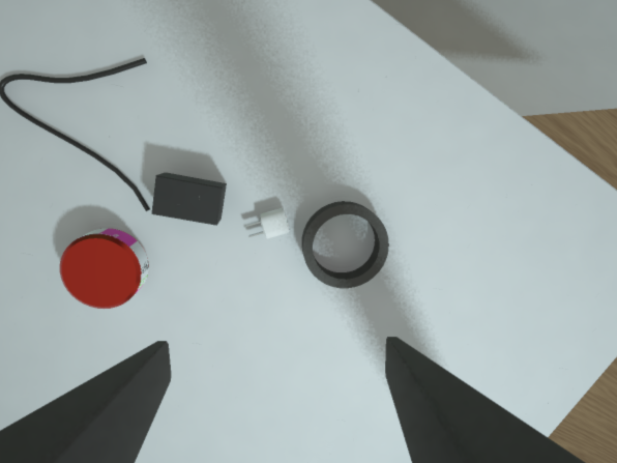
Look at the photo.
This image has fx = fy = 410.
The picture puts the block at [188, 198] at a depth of 42.0 cm.
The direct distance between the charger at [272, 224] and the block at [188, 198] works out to 9.3 cm.
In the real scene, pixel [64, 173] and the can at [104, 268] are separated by 11.3 cm, point to point.
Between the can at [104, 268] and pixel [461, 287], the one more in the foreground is the can at [104, 268].
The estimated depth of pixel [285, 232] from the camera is 45.7 cm.
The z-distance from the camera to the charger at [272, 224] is 45.1 cm.
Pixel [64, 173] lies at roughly 44.1 cm from the camera.
